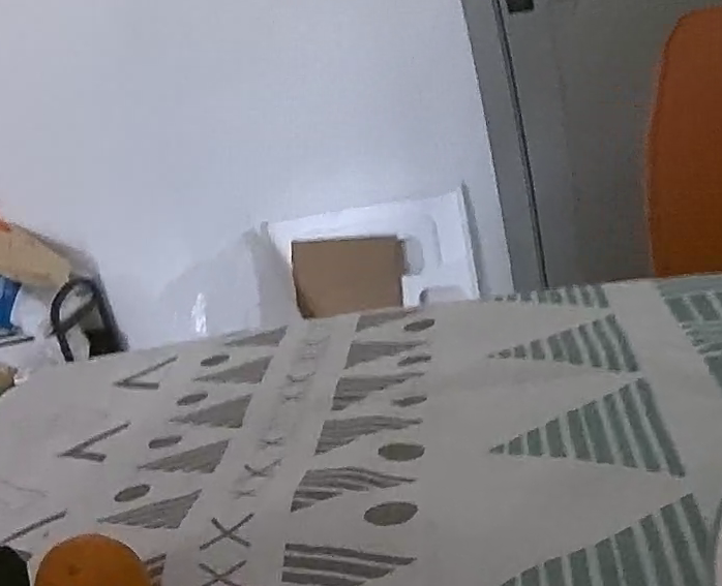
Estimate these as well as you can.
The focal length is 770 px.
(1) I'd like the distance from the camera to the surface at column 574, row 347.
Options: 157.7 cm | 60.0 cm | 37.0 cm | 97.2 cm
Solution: 37.0 cm
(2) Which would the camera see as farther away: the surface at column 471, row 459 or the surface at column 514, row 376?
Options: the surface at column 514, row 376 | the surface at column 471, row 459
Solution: the surface at column 514, row 376
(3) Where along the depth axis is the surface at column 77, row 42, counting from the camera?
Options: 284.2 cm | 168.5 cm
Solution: 168.5 cm
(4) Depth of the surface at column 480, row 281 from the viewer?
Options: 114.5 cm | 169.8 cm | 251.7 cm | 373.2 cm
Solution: 169.8 cm
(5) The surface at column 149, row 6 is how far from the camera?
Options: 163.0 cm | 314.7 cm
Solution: 163.0 cm
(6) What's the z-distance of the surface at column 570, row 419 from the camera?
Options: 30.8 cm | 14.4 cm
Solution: 30.8 cm
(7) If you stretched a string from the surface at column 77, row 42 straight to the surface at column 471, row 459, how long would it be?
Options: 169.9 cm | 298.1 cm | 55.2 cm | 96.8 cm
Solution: 169.9 cm
